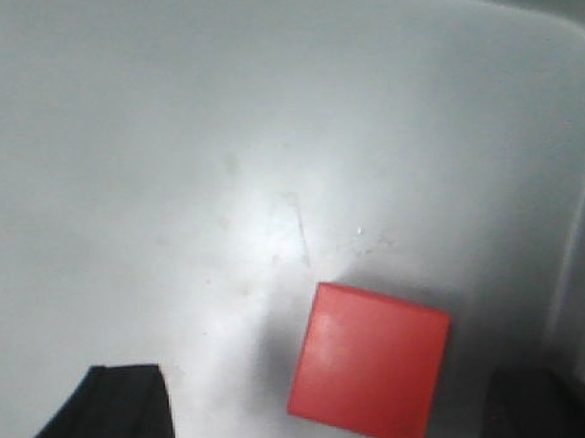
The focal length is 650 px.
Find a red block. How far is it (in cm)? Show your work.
Position in the image: (370, 363)
Edge pixels: (302, 346), (437, 382)
Span in the image = √((437 - 302)² + (382 - 346)²) = 140 px
True span ≈ 3.5 cm
Depth = focal length · true span / span in the image = 650 · 3.5 / 140 = 16.2 cm
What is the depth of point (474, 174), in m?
0.19
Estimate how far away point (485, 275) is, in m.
0.19
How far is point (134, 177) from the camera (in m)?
0.20
